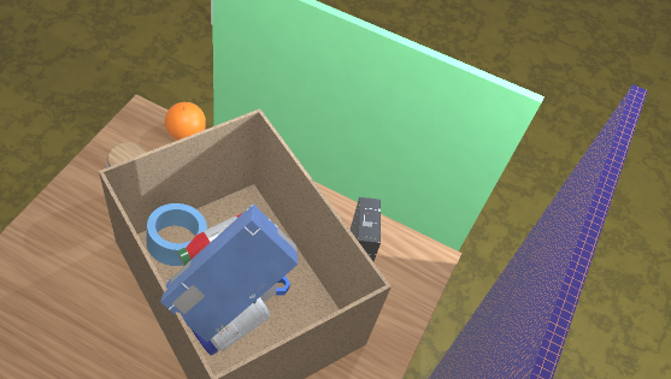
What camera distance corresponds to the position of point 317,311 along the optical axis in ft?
4.041

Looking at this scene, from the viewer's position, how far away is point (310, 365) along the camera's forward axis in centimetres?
111.3

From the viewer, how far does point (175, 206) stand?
1.213m

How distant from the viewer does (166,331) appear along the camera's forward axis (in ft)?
3.683

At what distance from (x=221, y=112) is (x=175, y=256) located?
0.856m

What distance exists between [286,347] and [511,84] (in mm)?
780

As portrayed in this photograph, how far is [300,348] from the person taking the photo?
1.016 m

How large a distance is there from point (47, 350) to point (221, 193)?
1.399 ft

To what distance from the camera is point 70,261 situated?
4.007 feet

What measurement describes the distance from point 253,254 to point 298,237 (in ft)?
1.117

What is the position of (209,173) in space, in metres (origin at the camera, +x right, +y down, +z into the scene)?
(-0.235, -0.029, 1.257)

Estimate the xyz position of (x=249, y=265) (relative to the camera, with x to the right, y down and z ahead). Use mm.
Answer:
(-120, 106, 945)

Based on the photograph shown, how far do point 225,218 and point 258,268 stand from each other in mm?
390

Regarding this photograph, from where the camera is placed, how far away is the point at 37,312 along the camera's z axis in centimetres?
115.7

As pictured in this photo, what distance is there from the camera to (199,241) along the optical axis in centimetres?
112.9

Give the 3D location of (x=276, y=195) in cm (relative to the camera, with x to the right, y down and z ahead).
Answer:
(-11.3, 1.2, 129.0)

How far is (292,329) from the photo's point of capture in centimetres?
120.4

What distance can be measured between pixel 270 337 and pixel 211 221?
0.262 meters
